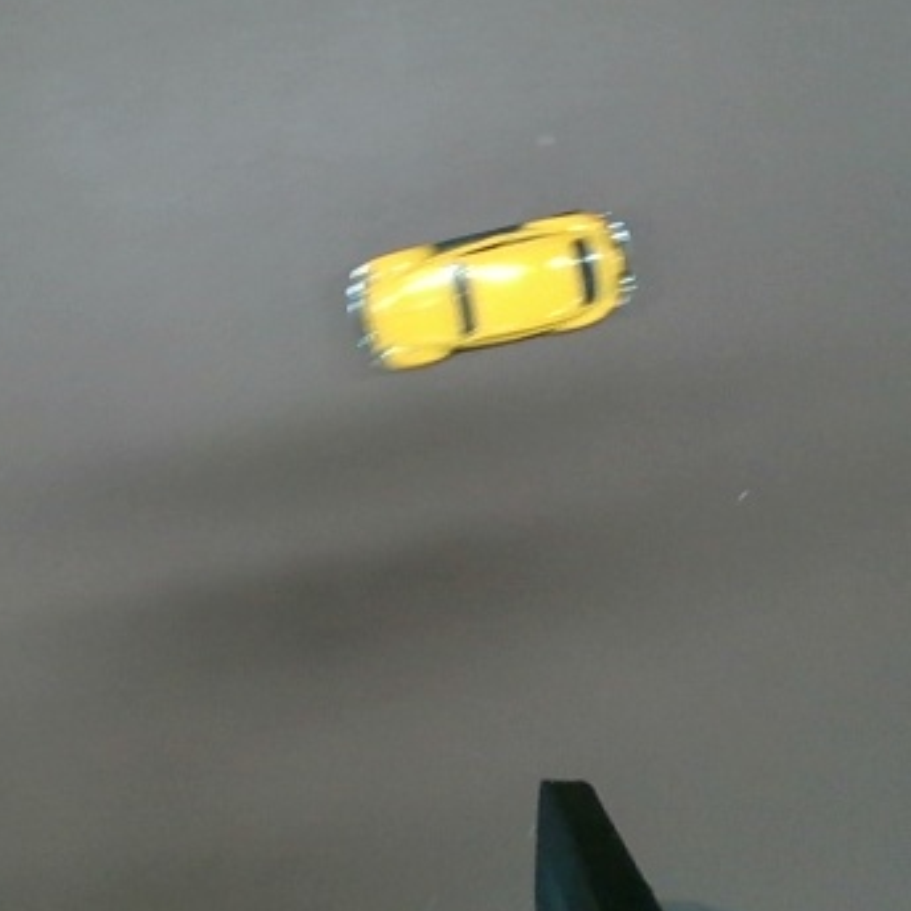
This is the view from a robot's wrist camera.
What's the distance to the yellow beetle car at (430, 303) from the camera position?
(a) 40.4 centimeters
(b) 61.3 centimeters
(a)
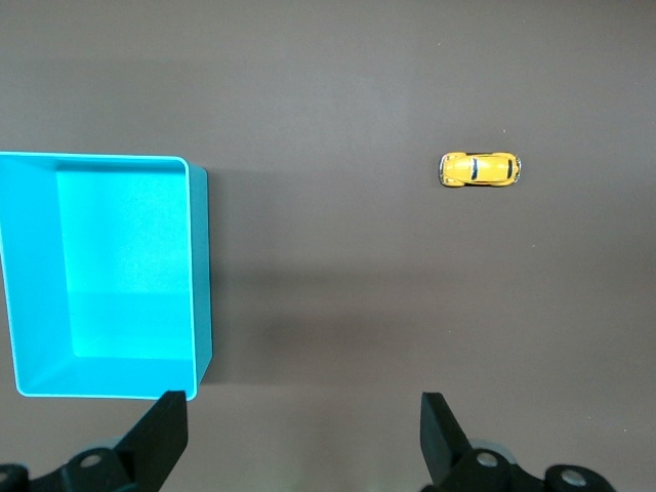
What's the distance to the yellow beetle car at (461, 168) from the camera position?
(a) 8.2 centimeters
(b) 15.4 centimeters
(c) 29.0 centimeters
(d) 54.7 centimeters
(d)
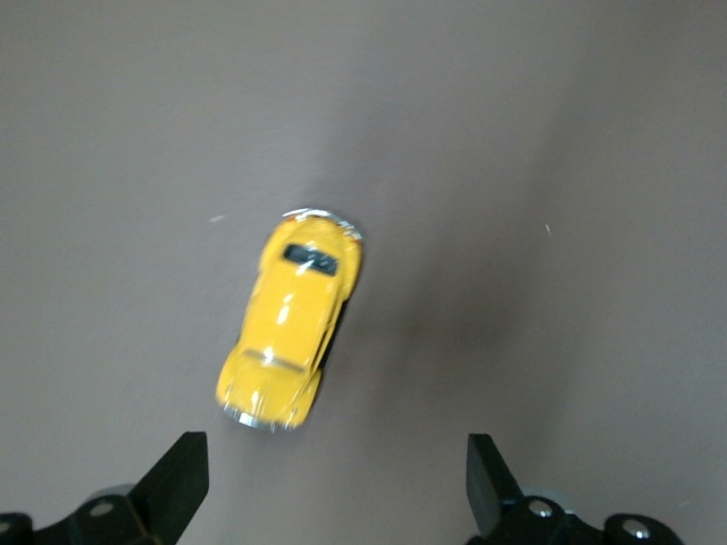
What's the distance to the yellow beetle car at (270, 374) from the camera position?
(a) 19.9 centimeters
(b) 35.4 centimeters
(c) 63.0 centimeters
(a)
